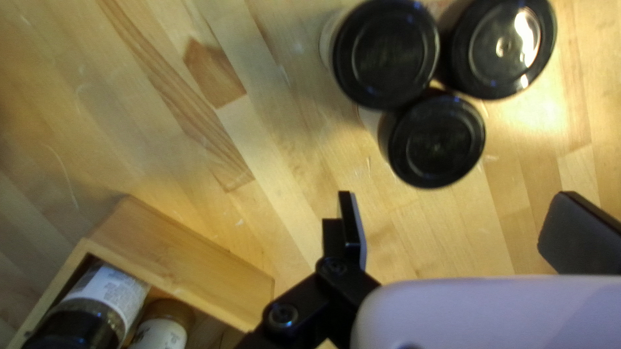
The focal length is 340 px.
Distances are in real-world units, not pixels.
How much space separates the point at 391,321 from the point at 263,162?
0.679 feet

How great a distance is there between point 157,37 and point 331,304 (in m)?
0.21

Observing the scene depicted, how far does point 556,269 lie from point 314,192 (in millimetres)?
171

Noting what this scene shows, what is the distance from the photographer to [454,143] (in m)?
0.15

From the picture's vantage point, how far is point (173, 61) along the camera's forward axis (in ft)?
0.77

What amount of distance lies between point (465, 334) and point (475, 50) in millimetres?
114

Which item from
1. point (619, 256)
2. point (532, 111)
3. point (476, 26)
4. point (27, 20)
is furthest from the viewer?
point (532, 111)

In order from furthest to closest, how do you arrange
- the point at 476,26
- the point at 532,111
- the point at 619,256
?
the point at 532,111 > the point at 476,26 > the point at 619,256

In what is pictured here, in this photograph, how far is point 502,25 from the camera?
0.13m

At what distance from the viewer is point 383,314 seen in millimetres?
74

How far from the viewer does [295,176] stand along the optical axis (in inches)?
10.76

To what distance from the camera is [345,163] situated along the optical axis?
270mm

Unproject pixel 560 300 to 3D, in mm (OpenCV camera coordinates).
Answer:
(55, 26, 74)

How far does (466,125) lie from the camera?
0.489 feet

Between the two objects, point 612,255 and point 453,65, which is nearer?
point 612,255

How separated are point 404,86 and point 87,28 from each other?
0.21 metres

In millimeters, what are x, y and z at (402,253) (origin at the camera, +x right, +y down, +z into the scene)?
(85, 66, 309)

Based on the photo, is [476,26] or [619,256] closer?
[619,256]

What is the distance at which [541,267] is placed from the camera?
322 millimetres

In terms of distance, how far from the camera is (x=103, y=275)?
0.721ft

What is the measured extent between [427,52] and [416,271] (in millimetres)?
233

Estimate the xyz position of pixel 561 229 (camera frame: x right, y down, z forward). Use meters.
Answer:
(0.103, 0.020, 0.138)
